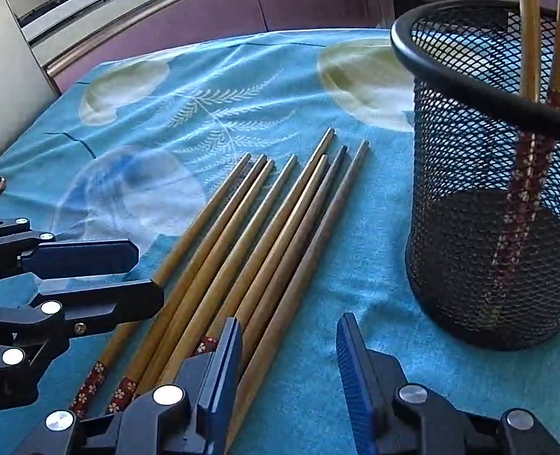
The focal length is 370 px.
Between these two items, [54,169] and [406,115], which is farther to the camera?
[54,169]

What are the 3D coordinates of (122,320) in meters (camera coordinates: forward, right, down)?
(0.133, -0.063, 0.037)

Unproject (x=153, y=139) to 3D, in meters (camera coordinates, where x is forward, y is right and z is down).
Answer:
(0.263, -0.098, -0.068)

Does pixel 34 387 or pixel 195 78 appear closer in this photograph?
pixel 34 387

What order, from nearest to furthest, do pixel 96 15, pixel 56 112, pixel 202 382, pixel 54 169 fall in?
1. pixel 202 382
2. pixel 54 169
3. pixel 56 112
4. pixel 96 15

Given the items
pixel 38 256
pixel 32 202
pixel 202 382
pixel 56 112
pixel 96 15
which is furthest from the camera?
pixel 96 15

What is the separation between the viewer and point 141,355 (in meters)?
0.139

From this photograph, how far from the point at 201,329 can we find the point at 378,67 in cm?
22.0

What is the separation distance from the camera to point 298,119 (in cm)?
23.3

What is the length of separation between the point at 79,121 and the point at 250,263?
307 mm

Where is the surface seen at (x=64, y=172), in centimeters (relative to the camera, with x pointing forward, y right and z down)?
(27.5, -18.8, -4.9)

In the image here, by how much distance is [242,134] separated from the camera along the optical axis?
0.778ft

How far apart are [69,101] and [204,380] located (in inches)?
18.09

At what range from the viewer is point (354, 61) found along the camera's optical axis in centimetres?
25.7

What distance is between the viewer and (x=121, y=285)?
0.132 metres

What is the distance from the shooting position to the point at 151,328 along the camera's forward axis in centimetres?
14.9

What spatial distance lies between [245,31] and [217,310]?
1.046m

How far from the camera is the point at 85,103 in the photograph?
379 mm

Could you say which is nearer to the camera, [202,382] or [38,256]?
[202,382]

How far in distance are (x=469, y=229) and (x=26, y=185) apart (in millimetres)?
354

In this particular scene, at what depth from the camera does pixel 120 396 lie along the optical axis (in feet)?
0.414

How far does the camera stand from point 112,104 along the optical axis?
344mm

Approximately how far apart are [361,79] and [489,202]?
198mm
